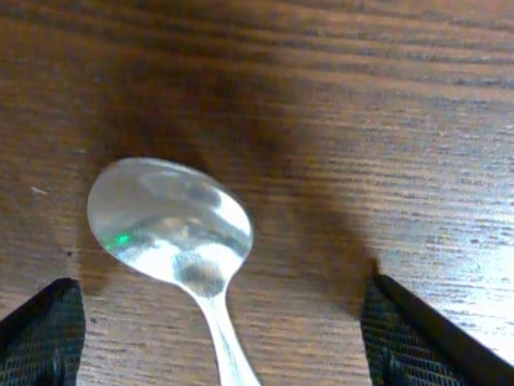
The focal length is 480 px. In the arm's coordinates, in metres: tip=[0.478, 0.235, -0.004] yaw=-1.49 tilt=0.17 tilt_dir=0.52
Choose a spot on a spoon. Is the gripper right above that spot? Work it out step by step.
Spoon: pixel (168, 220)
Where the gripper would land: (222, 295)
Offset right in the picture ≈ -0.010 m
Offset up in the picture ≈ 0.019 m
Picture right, in the arm's axes = (cos(yaw), sin(yaw)) = (cos(-1.49), sin(-1.49)) = (0.081, -0.997)
Picture up, in the arm's axes = (-sin(yaw), cos(yaw)) = (0.997, 0.081)
Move = offset right × picture right + offset up × picture up = -0.010 × (0.081, -0.997) + 0.019 × (0.997, 0.081) = (0.018, 0.012) m
Target = tip + move = (0.478, 0.235) + (0.018, 0.012) = (0.496, 0.247) m
Length of the move = √(0.018² + 0.012²) = 0.022 m
Lined up (within 0.02 m)? 0.022 ≥ 0.02, so no
